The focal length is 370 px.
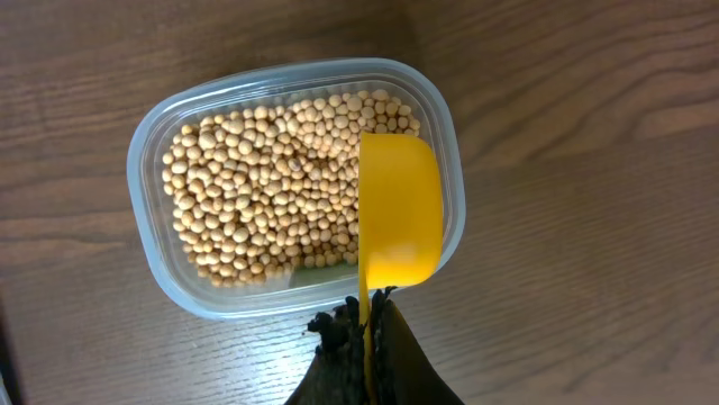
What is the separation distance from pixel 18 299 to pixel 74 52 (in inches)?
6.77

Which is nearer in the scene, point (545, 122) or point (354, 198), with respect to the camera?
point (354, 198)

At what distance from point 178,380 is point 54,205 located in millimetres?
148

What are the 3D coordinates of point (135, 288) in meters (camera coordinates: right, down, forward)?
(-0.154, 0.061, 0.252)

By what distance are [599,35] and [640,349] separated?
237 mm

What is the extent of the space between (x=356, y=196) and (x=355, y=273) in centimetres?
4.6

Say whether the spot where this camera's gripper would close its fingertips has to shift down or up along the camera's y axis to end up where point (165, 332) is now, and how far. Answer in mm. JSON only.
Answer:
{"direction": "down", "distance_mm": 59}

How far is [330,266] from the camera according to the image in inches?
8.26

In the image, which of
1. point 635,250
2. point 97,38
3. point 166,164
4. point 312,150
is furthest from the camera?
point 635,250

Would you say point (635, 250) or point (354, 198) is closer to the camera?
point (354, 198)

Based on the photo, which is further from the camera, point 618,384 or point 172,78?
point 618,384

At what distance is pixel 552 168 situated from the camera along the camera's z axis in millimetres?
260

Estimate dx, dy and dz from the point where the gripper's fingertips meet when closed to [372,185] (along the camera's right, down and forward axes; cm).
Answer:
(0.5, -4.0, 2.4)

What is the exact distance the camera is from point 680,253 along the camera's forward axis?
27.3cm

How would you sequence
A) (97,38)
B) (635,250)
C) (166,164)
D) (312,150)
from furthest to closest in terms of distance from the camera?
(635,250)
(97,38)
(312,150)
(166,164)

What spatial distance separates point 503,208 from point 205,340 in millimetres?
234

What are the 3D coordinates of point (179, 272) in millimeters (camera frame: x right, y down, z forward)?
(-90, 37, 185)

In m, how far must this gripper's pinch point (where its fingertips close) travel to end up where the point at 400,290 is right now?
0.175

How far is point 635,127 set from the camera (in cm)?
26.1

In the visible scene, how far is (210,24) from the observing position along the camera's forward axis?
9.32 inches

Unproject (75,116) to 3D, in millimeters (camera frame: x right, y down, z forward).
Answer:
(-185, -55, 238)

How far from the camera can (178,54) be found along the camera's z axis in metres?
0.238

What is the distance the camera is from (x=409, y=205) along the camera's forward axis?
4.66 inches

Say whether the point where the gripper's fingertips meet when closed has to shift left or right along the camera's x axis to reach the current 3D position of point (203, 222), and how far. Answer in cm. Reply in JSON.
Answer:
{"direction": "left", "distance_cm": 8.1}

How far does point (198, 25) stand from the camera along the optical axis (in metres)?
0.236

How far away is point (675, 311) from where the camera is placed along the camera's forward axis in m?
0.278

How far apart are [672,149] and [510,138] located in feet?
0.403
